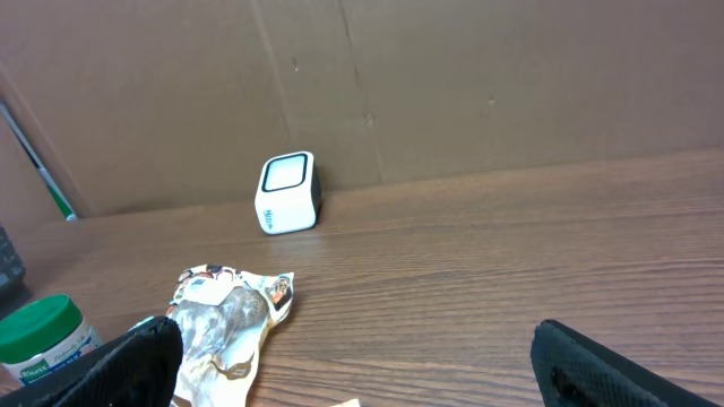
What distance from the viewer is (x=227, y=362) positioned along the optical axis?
33.5 cm

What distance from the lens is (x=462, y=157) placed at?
1.953 feet

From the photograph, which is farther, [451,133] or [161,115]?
[161,115]

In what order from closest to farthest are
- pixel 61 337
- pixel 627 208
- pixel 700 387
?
pixel 700 387 → pixel 61 337 → pixel 627 208

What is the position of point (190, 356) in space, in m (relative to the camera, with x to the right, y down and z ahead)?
(-0.151, 0.139, 0.326)

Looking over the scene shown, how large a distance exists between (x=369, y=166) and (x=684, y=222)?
0.425 meters

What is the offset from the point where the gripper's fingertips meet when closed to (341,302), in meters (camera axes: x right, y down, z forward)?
(-0.019, 0.073, 0.299)

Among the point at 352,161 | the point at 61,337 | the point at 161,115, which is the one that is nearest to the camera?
the point at 61,337

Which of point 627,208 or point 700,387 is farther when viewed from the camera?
point 627,208

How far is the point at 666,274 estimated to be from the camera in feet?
1.065

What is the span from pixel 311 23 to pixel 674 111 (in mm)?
527

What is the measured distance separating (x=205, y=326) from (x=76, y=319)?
0.414 ft

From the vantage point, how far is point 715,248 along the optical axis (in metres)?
0.339

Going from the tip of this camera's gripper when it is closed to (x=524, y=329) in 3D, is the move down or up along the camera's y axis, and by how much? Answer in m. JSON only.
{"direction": "down", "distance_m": 0.073}

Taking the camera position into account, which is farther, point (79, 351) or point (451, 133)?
point (451, 133)

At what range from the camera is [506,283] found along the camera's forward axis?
36.1cm

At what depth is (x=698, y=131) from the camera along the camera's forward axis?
0.497m

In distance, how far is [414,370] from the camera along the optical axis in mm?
298

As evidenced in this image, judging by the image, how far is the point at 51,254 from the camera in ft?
2.357

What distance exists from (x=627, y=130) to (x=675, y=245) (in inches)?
9.14

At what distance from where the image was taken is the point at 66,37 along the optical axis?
2.233 ft

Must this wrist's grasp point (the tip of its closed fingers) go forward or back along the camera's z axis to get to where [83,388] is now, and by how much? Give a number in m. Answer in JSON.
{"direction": "back", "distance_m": 0.032}

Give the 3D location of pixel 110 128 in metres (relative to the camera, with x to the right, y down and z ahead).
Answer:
(-0.515, -0.153, 0.754)

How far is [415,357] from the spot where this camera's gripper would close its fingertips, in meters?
0.239

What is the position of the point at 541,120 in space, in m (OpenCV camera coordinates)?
(0.270, -0.121, 0.540)

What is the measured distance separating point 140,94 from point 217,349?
1.883 feet

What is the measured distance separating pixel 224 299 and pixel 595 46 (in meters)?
0.556
